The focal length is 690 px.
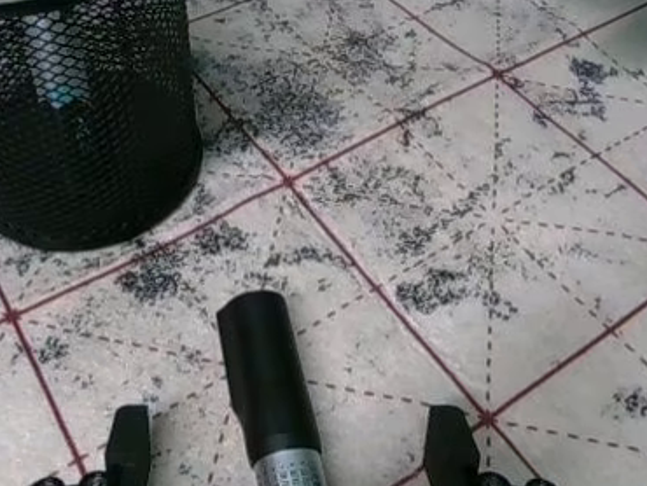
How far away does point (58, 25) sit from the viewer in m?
0.15

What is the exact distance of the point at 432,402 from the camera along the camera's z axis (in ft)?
0.66

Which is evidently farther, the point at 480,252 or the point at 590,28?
the point at 590,28

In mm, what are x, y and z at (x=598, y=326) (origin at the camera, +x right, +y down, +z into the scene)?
(83, 25, 219)

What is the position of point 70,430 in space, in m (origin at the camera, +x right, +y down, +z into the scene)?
(-0.069, 0.052, 0.185)

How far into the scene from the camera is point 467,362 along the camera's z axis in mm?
209

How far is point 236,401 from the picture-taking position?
7.25 inches

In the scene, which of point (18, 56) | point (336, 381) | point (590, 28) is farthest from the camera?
point (590, 28)

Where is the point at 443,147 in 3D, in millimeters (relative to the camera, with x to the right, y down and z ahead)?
(44, -35, 258)

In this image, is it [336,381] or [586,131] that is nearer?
[336,381]

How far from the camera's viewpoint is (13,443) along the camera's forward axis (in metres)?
0.18

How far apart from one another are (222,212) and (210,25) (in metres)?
0.10

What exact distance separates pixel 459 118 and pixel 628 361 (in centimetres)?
10.6

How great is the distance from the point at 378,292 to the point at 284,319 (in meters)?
0.04

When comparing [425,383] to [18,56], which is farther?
[425,383]

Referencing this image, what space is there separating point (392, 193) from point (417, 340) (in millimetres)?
57

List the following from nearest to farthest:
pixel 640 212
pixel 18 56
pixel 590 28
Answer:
pixel 18 56, pixel 640 212, pixel 590 28

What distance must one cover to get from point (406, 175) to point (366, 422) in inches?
3.65

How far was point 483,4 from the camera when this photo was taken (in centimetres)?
31.3

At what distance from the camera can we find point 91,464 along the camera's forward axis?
18.1cm

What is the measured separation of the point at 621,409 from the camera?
20.4 centimetres

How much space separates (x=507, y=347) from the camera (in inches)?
8.37

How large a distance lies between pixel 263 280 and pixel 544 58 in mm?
160
